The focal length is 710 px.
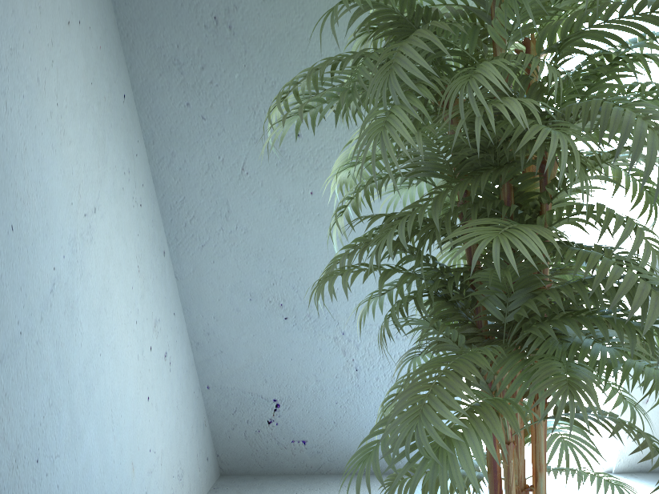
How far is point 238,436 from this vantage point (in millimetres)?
3231

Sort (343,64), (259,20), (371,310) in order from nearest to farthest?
1. (343,64)
2. (259,20)
3. (371,310)

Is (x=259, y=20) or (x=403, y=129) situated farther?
(x=259, y=20)

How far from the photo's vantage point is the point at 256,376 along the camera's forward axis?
3.01m

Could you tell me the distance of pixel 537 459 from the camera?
1.45m

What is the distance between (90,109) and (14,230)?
55 centimetres

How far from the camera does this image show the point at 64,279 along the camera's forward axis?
1729 mm

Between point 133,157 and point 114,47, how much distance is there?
1.13 ft

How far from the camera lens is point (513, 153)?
1329mm

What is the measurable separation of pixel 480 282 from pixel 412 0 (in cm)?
61

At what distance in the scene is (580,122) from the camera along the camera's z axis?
56.8 inches

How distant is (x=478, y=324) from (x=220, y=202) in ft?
4.15

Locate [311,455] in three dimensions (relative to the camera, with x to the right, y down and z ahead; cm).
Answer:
(-9, 97, 329)

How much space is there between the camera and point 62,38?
1.76 m

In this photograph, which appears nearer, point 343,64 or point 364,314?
point 343,64

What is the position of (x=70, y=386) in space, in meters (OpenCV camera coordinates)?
(-0.64, 0.34, 1.74)

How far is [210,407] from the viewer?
10.3 feet

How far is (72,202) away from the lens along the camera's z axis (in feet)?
5.88

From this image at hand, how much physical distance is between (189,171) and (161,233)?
10.4 inches

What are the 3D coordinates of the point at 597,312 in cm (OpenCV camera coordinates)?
(47, 11, 125)

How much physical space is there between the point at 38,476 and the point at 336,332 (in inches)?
57.5

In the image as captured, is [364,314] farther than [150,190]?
No

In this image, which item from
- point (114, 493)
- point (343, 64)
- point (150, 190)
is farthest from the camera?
point (150, 190)
